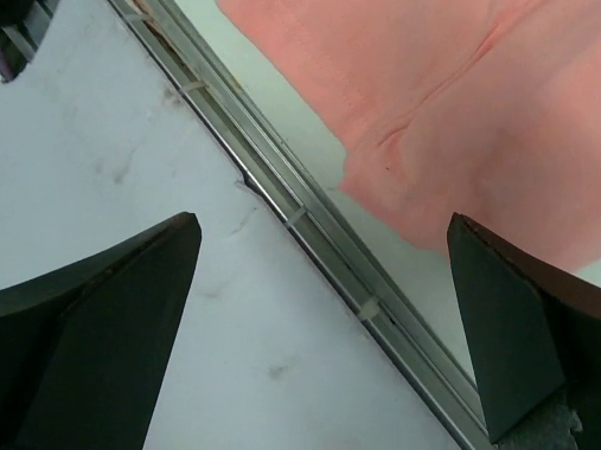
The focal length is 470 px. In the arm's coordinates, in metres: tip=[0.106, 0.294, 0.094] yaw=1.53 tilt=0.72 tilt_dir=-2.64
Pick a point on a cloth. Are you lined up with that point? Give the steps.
Cloth: pixel (504, 44)
Where the gripper would land, going straight down: (393, 170)
Offset right in the picture ≈ 0.042 m
Offset up in the picture ≈ 0.056 m
Picture right, in the arm's axes = (cos(yaw), sin(yaw)) = (cos(1.53), sin(1.53)) = (0.041, 0.999)
Picture up, in the arm's axes = (-sin(yaw), cos(yaw)) = (-0.999, 0.041)
Move = offset right × picture right + offset up × picture up = 0.042 × (0.041, 0.999) + 0.056 × (-0.999, 0.041) = (-0.054, 0.044) m
Goal = tip + move = (0.106, 0.294) + (-0.054, 0.044) = (0.052, 0.338) m
Length of the move = √((-0.054)² + 0.044²) = 0.070 m
Lined up (within 0.02 m)? 0.070 ≥ 0.02, so no
